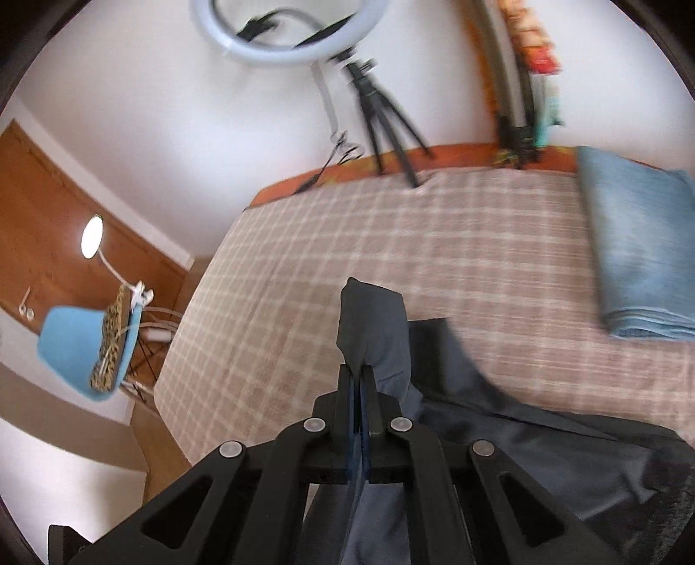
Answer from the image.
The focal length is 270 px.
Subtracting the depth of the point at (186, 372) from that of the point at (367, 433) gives -32 cm.
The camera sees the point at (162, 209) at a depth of 109 cm.
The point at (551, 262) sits 21 cm from the camera.
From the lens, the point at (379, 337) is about 11 cm away.
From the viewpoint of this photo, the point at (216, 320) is 42 cm away.
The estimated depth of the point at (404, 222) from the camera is 32 cm.
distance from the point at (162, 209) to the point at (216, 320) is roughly 114 cm
